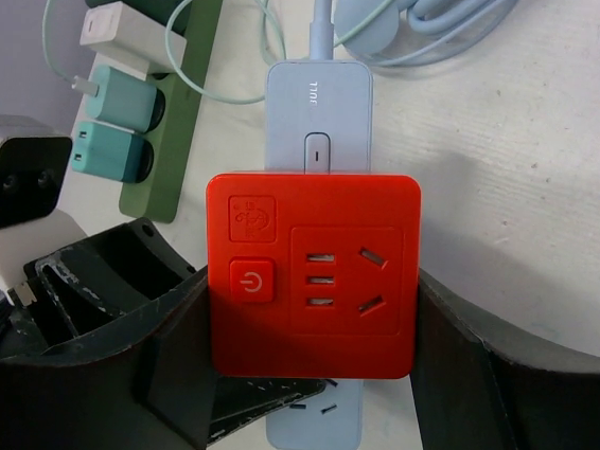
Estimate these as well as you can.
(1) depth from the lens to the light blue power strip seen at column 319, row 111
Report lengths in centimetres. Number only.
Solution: 14.4
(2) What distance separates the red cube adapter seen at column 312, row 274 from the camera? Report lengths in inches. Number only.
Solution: 4.6
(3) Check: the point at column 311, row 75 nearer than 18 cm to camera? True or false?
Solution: true
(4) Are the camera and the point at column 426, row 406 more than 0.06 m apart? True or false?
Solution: true
